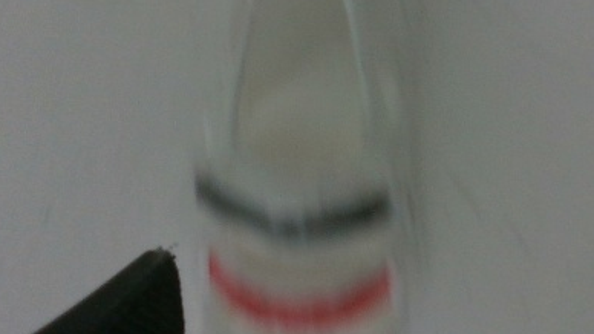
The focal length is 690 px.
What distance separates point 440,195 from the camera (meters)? It's about 0.179m away.
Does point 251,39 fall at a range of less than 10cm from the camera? No
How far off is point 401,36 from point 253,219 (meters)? About 0.062m, straight-line.
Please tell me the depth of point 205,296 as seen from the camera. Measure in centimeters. Maybe 19.0cm.
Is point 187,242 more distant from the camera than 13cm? Yes
